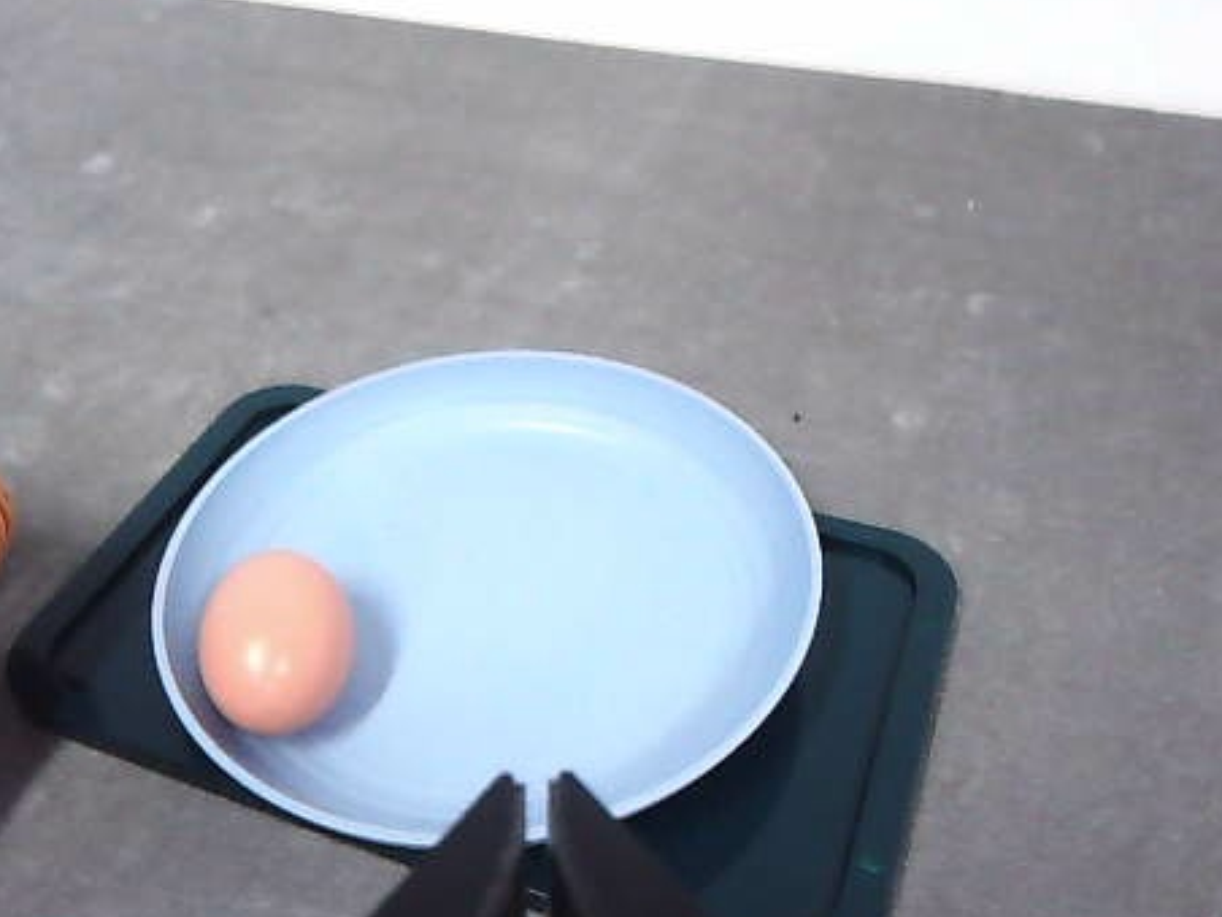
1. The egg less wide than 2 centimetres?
no
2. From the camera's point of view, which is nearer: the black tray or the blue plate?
the black tray
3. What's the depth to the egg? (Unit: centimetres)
33.3 centimetres
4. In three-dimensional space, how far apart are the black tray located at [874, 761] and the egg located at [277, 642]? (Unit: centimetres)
16.9 centimetres
